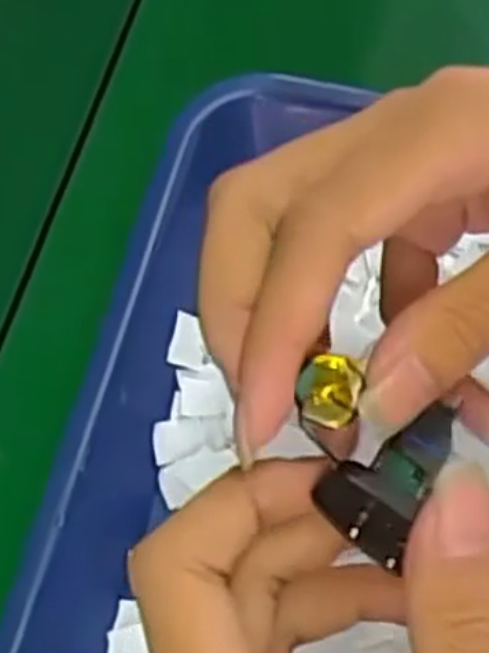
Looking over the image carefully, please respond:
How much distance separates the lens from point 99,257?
1.842 feet

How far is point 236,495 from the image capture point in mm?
197

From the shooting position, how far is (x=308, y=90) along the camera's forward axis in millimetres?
368

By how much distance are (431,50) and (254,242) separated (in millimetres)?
368

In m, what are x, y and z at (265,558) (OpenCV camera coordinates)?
(0.005, 0.051, 0.208)

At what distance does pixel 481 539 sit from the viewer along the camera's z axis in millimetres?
182

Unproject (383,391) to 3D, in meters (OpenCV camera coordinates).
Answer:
(0.029, 0.013, 0.193)

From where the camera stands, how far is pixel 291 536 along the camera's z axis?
0.682 feet

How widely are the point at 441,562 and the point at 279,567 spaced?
0.041 metres

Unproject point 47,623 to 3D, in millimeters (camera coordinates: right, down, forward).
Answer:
(-68, 103, 334)

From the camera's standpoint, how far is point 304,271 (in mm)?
187

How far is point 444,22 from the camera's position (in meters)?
0.522

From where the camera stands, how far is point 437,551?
0.598 ft

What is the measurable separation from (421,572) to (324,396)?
0.128ft

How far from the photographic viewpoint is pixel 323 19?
52.0 cm
